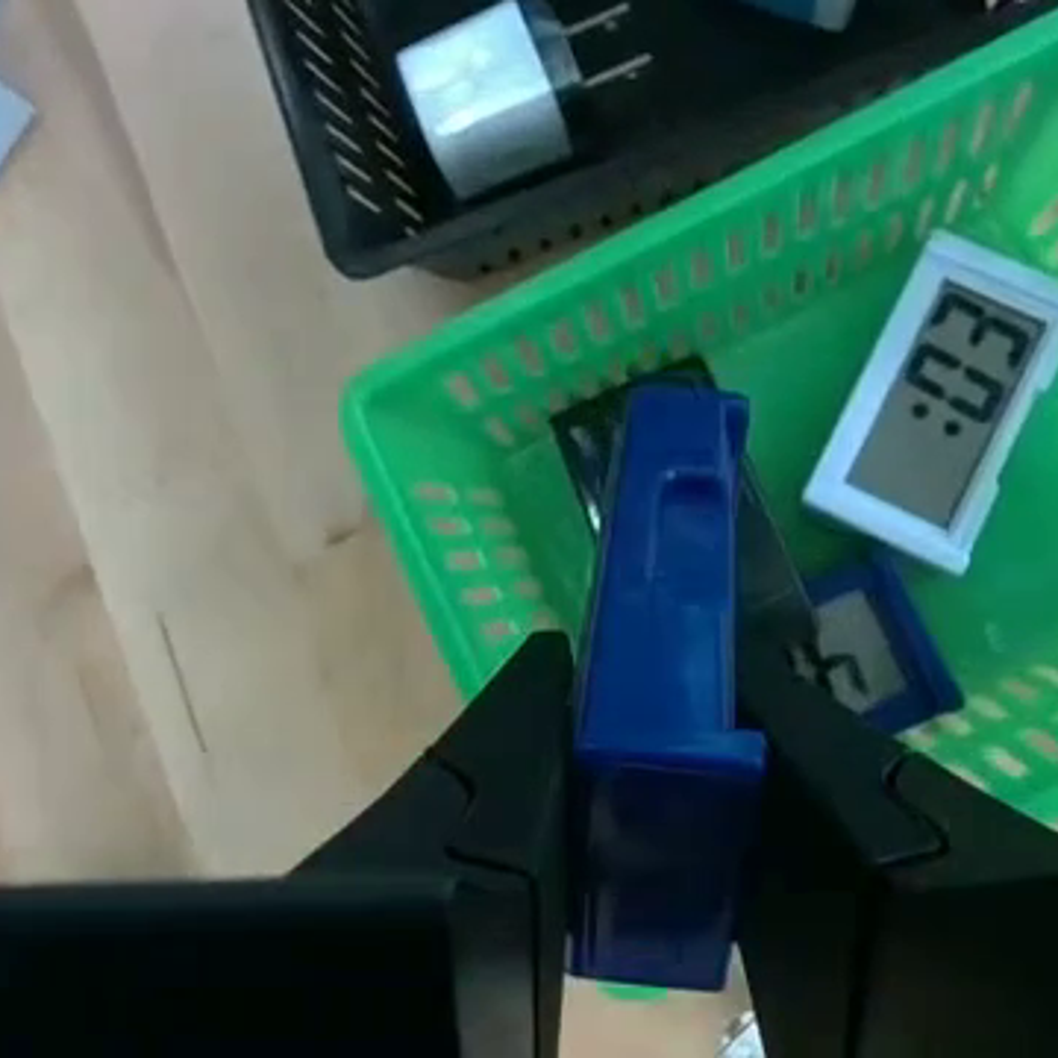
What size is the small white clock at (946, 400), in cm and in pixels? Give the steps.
Real span ≈ 6.0 cm
Edges: (881, 538), (1013, 262)
Span in pixels = √((1013 − 881)² + (538 − 262)²) = 306 px
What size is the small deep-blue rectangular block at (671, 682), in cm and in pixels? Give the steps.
Real span ≈ 6.6 cm
Edges: (663, 985), (679, 385)
Span in pixels = √((679 − 663)² + (985 − 385)²) = 600 px
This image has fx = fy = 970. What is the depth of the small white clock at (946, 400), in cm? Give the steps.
Distance from the camera = focal length × real span ÷ span in pixels = 970 × 6.0 ÷ 306 = 19.0 cm
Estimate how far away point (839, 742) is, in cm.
7.7
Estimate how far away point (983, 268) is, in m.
0.19
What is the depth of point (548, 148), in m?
0.20
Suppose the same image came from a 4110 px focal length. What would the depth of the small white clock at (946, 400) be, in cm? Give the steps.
Distance from the camera = focal length × real span ÷ span in pixels = 4110 × 6.0 ÷ 306 = 80.6 cm
